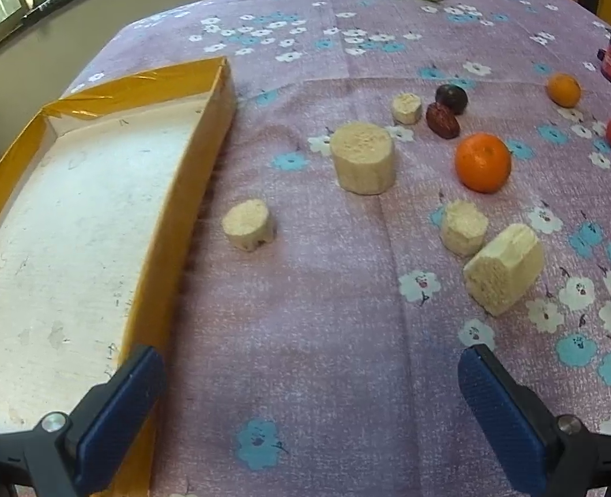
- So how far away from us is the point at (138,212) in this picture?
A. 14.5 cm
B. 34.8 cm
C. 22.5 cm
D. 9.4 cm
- C. 22.5 cm
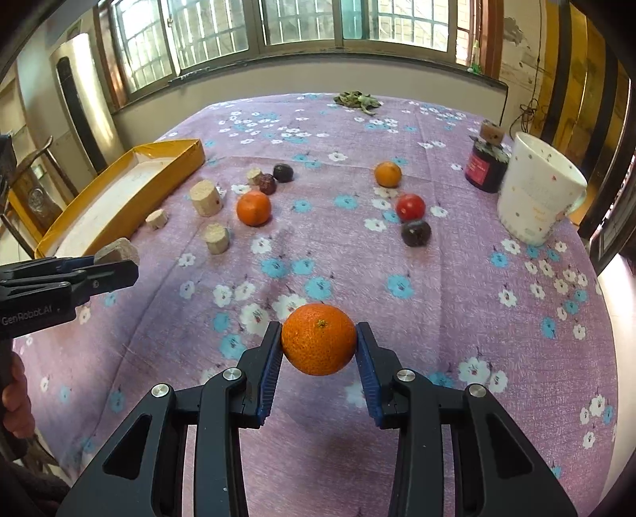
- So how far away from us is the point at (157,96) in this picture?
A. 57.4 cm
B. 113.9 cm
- B. 113.9 cm
